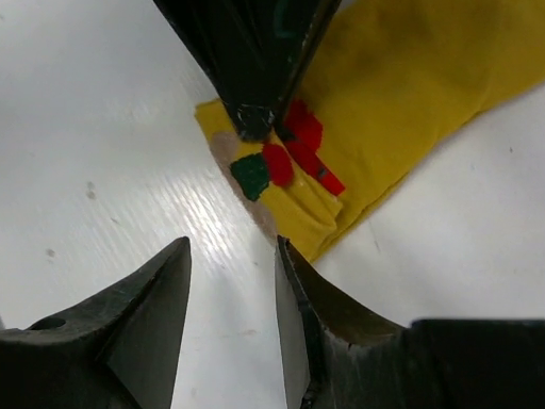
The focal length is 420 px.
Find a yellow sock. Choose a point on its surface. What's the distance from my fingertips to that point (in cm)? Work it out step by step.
Where the fingertips would meet: pixel (231, 250), depth ≈ 14.9 cm
Yellow sock: pixel (465, 25), depth ≈ 17.7 cm
Forward = object depth - fingertip depth = 17.7 - 14.9 = 2.8 cm
Right of the fingertips ≈ 9.9 cm
Down from the fingertips ≈ -9.2 cm
Total distance = √(forward² + right² + down²) = √(2.8² + 9.9² + (-9.2)²) = 13.8 cm
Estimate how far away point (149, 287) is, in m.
0.099
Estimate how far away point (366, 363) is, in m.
0.044
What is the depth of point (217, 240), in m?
0.204
